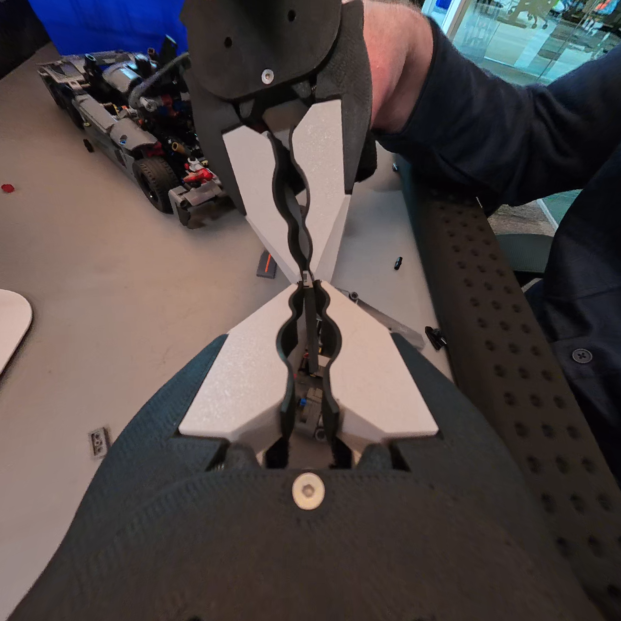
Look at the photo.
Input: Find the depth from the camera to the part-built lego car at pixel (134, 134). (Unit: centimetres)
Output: 22.8 centimetres
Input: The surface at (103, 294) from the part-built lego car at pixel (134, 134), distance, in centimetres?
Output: 14.3 centimetres
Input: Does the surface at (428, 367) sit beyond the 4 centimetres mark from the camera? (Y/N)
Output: Y
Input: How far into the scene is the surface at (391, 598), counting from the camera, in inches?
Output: 1.5 inches
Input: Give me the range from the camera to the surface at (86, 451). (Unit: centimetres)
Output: 15.6 centimetres
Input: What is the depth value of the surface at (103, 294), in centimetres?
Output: 20.6 centimetres
